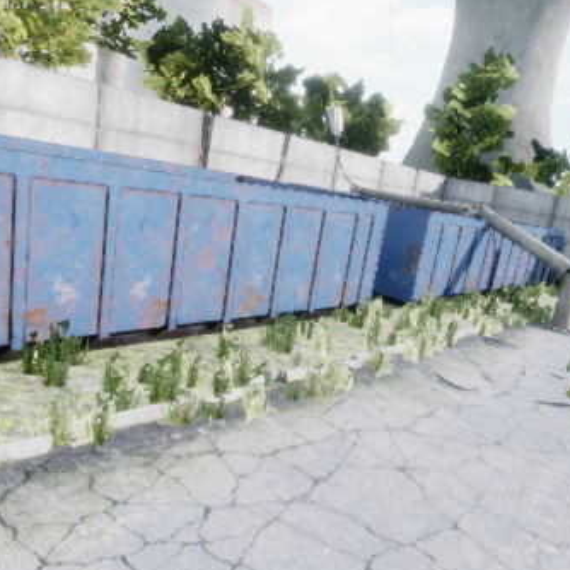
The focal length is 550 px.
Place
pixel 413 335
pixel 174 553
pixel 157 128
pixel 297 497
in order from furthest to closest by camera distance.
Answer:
pixel 157 128 > pixel 413 335 > pixel 297 497 > pixel 174 553

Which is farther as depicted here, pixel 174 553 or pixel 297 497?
pixel 297 497

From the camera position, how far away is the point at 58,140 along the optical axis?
1327 centimetres

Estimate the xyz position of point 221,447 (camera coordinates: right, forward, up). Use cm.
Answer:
(-58, 514, -154)

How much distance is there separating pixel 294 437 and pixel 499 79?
26.4 meters

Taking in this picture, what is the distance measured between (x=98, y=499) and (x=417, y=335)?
6510 mm

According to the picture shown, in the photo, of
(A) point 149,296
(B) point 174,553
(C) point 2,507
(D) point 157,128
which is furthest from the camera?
(D) point 157,128

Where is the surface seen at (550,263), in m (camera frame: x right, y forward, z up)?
(6.81, 13.32, 0.54)

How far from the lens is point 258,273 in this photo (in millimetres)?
8757

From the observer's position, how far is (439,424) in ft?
20.8

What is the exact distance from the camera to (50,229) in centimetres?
629

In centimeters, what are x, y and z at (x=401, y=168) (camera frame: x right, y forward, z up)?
(519, 2375, 504)

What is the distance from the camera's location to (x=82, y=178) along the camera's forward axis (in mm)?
6360

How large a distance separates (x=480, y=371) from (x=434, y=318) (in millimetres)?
3495

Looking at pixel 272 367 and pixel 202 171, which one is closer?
pixel 272 367

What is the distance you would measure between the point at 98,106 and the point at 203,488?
37.8 feet

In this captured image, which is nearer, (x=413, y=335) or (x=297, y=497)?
(x=297, y=497)

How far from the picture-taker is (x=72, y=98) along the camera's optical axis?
13.3m

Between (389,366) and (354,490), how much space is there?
11.1 feet

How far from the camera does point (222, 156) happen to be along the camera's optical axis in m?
16.4

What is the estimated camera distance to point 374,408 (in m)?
6.54

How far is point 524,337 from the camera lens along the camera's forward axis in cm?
1167

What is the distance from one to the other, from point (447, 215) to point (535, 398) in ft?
19.6
